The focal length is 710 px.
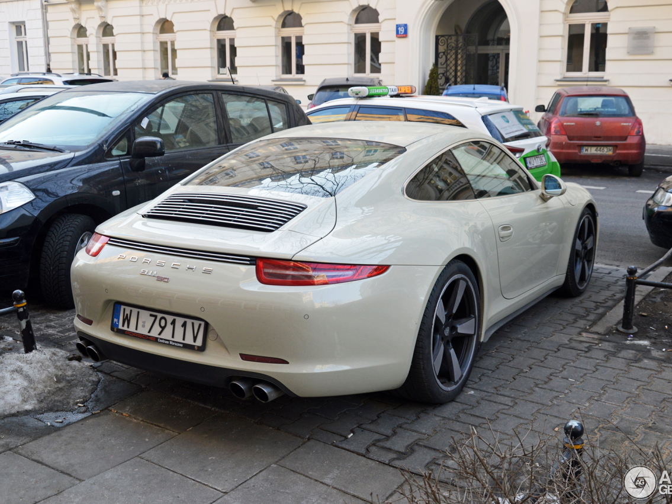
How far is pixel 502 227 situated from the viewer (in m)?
4.23

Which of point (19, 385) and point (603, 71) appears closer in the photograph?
point (19, 385)

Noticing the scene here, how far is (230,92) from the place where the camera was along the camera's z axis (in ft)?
22.0

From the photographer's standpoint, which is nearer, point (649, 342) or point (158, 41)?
point (649, 342)

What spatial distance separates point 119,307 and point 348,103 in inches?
249

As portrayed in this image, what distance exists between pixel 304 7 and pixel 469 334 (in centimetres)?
2242

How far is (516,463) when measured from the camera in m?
2.51

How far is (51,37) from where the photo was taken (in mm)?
32075

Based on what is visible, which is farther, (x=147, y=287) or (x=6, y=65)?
(x=6, y=65)

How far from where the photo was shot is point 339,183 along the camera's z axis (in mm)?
3639

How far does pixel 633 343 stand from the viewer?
4.74 m

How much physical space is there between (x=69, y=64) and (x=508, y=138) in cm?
2847

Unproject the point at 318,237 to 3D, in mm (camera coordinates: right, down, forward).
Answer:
(-81, -67, 3214)

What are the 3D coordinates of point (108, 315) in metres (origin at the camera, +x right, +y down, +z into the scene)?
(-1.11, 0.31, 3.46)

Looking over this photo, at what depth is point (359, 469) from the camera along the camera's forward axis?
3040 mm

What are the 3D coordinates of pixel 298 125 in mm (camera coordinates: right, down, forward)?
(-402, -1343, 7498)

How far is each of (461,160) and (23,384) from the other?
2.79 m

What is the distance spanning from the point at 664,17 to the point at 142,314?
753 inches

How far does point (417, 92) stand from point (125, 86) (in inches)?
672

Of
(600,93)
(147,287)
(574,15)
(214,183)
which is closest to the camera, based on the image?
(147,287)

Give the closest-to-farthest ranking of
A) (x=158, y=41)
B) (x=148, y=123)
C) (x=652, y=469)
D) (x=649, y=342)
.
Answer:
(x=652, y=469) → (x=649, y=342) → (x=148, y=123) → (x=158, y=41)

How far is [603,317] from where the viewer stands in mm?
5286

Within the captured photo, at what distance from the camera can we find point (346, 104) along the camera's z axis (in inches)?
363
